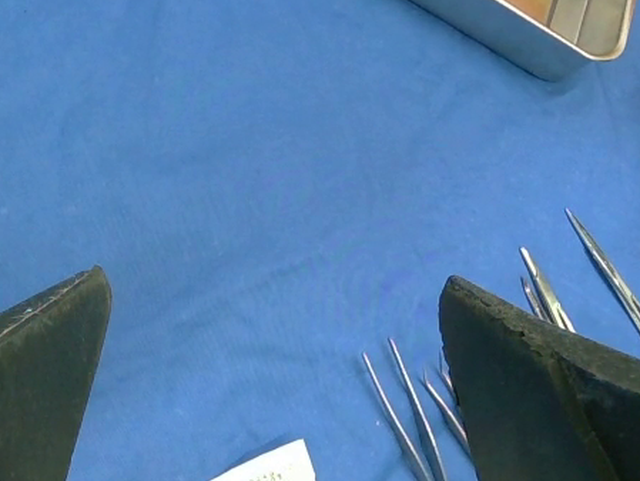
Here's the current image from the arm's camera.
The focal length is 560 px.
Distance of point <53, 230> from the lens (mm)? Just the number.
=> 276
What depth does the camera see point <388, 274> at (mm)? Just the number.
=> 338
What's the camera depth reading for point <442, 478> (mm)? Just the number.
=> 318
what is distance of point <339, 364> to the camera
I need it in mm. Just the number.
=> 314
